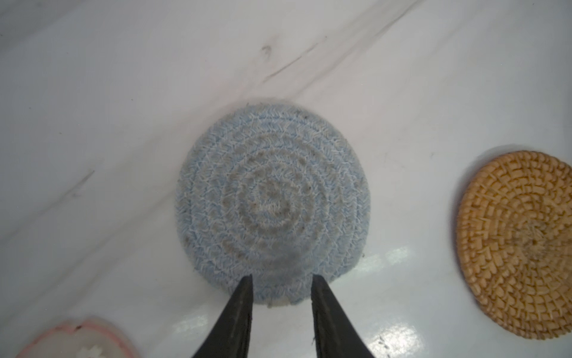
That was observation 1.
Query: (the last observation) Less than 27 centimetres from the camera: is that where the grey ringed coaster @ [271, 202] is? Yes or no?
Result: yes
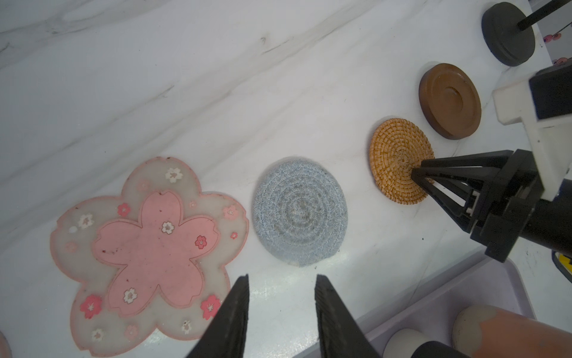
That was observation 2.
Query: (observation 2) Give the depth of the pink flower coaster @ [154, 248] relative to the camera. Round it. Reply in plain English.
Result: Measured from the camera, the pink flower coaster @ [154, 248] is 18 centimetres away.
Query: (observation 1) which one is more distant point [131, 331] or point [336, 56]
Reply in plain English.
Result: Between point [336, 56] and point [131, 331], the one that lies farther from the camera is point [336, 56].
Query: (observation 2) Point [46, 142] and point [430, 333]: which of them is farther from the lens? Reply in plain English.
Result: Of the two, point [46, 142] and point [430, 333], the farther is point [430, 333].
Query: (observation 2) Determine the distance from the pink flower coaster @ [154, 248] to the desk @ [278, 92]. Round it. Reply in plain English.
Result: The 3D distance between the pink flower coaster @ [154, 248] and the desk @ [278, 92] comes to 19 centimetres.
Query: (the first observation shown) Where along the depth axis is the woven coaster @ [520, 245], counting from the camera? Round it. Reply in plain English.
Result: The range from the camera to the woven coaster @ [520, 245] is 12 centimetres.
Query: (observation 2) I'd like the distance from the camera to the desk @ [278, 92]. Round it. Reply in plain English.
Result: The picture puts the desk @ [278, 92] at a depth of 23 centimetres.
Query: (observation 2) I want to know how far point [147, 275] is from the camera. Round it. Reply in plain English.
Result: From the lens, point [147, 275] is about 17 centimetres away.
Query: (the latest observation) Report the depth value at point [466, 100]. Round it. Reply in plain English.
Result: The estimated depth of point [466, 100] from the camera is 31 centimetres.
